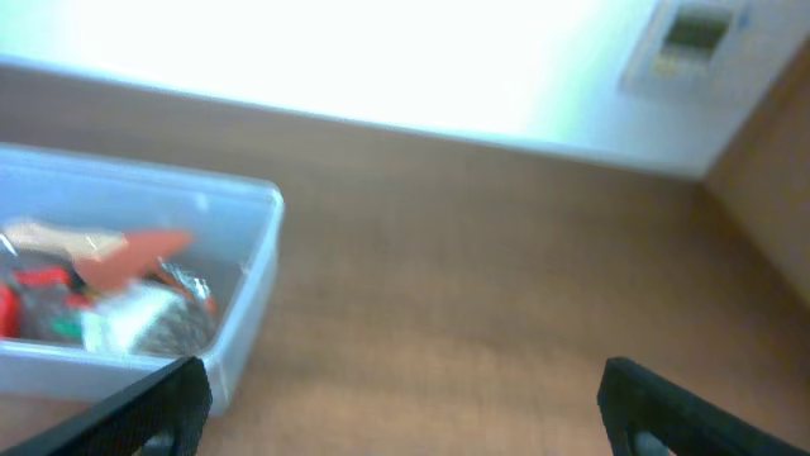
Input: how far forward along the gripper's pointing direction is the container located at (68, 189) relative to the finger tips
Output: Approx. 29.5cm.
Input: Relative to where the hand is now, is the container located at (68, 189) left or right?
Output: That's left.
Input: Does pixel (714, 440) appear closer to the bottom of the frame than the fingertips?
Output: Yes.
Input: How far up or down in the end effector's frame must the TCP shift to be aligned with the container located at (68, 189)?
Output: It's 5.8cm down in the gripper's frame.
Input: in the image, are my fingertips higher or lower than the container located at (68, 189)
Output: In the image, the fingertips appear lower than the container located at (68, 189).
